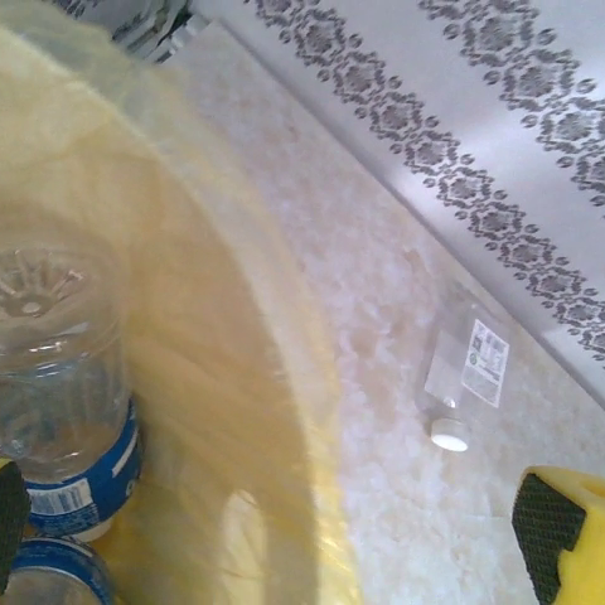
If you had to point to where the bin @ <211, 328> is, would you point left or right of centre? left
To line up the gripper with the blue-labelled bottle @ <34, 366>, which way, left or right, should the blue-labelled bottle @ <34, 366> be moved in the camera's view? right
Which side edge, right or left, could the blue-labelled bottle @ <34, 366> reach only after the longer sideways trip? right
